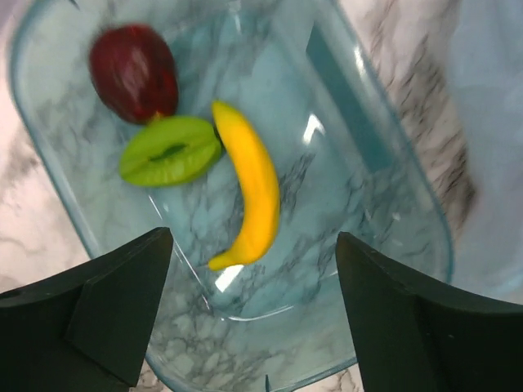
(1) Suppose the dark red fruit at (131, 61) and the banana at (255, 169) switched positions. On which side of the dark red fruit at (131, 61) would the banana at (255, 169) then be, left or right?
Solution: Left.
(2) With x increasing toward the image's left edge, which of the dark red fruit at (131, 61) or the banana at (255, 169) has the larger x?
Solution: The dark red fruit.
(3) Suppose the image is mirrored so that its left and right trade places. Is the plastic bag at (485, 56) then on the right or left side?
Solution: Left.
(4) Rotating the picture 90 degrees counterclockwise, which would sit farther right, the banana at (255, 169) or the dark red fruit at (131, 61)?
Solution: The banana.
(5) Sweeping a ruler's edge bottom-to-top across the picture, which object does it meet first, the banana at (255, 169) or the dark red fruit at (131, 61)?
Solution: The banana.
